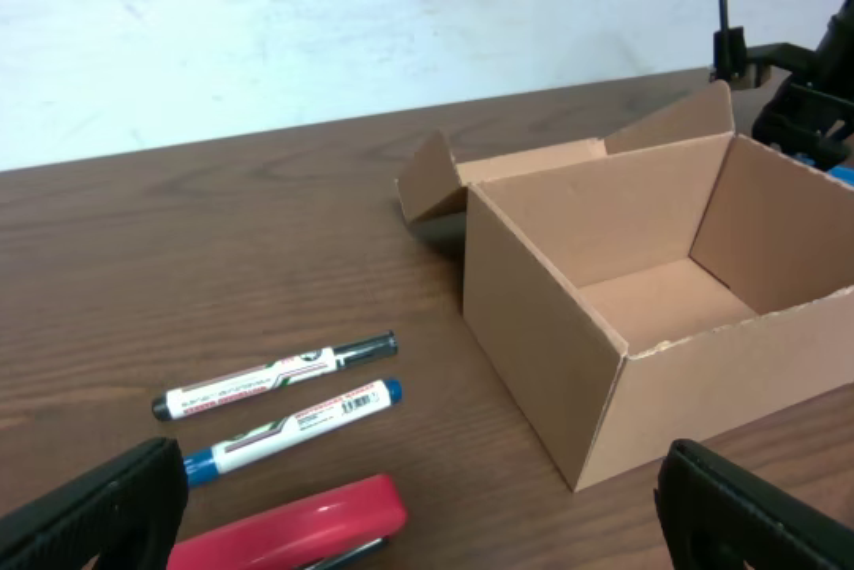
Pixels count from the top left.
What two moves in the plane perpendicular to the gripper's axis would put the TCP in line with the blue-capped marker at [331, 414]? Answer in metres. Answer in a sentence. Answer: The in-plane displacement from the gripper axis to the blue-capped marker at [331, 414] amounts to 0.045 m to the left and 0.108 m down.
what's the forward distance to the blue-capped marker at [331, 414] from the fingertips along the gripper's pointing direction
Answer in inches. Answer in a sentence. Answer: Only counting the approach direction, the blue-capped marker at [331, 414] is forward of the fingertip plane by 5.6 in.
